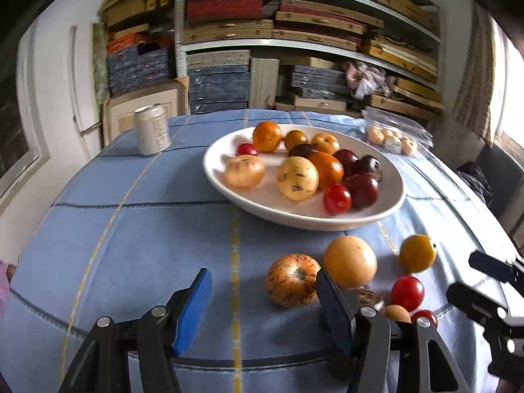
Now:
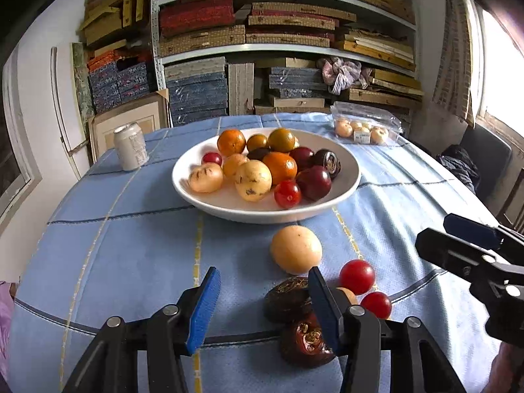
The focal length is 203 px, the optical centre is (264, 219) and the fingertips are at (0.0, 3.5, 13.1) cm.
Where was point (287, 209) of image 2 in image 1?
[335, 216]
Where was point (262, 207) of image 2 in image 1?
[305, 211]
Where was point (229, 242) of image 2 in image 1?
[271, 247]
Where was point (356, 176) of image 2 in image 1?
[401, 187]
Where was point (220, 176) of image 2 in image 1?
[262, 170]
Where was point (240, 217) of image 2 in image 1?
[284, 219]
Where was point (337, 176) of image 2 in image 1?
[380, 185]
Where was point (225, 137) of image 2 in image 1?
[262, 129]
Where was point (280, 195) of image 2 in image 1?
[330, 200]
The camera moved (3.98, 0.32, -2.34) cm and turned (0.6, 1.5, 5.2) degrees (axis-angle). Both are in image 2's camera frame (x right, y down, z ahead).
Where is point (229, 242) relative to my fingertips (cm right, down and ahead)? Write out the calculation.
Match in image 1: (271, 247)
Lens distortion: small
With the camera's turn undone = (271, 247) rotated by (-0.6, -1.5, -5.2) degrees = (268, 249)
Disparity in x = 268 - 229 = 39 px
Pixels from centre = 268 - 264 = 4 px
Depth = (focal length * move right - pixels from centre * move ahead) / disparity = (203 * 3.98 - 4 * (-2.34)) / 39 = (807.94 - (-9.36)) / 39 = 817.3 / 39 = 21.0 cm
Right of the camera = (x - centre x) * depth / focal length = (229 - 264) * 21.0 / 203 = -3.6 cm
Down from the camera = (y - centre y) * depth / focal length = (242 - 219) * 21.0 / 203 = 2.4 cm
Offset = (right, down, depth) - fingertips = (-3.6, 2.4, 21.0) - (0.0, 3.5, 13.1) = (-3.6, -1.1, 7.9) cm
Is that point where the fingertips would close? no
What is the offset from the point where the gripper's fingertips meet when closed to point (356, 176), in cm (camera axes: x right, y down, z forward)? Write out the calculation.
Match in image 1: (401, 187)
Lens distortion: too large to triangulate
Depth by eye ≈ 22.9 cm
Right of the camera ≈ 11.3 cm
Down from the camera ≈ -5.4 cm
Offset = (right, down, depth) - fingertips = (11.3, -5.4, 22.9) - (0.0, 3.5, 13.1) = (11.3, -8.9, 9.8) cm
Is that point where the fingertips would close? no
